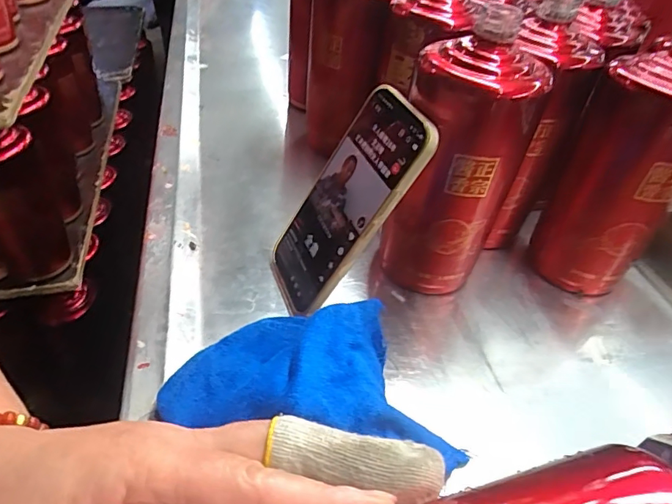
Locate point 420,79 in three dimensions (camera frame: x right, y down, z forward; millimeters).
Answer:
(52, -106, 301)

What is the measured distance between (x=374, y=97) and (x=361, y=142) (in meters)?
0.031

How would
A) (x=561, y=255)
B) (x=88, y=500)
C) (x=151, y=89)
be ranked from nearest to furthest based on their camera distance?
(x=88, y=500), (x=561, y=255), (x=151, y=89)

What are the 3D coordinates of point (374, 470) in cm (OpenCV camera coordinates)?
(1.3, 7.5, 16.8)

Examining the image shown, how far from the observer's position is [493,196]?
1.059ft

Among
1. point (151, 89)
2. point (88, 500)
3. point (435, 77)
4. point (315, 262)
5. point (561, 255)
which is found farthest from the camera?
point (151, 89)

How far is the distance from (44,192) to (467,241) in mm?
473

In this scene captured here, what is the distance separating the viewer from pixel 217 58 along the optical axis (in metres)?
1.617

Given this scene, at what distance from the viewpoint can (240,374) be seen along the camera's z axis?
0.268 metres

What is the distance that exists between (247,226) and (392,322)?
15.7 cm

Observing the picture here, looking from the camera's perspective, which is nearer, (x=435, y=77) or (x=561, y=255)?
(x=435, y=77)

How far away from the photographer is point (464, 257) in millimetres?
356

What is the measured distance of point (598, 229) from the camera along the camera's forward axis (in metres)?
0.357

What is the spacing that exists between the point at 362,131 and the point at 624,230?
197 mm

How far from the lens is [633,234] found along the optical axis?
35.1 centimetres

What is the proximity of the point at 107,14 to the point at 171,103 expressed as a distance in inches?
31.54

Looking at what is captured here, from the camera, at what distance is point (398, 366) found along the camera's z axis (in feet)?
1.084

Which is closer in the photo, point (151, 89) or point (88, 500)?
point (88, 500)

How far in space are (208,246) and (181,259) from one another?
0.026 m

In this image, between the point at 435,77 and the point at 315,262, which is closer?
the point at 435,77

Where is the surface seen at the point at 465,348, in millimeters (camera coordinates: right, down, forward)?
(91, 68, 346)

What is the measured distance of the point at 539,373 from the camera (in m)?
0.338

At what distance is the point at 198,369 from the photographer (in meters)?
0.277
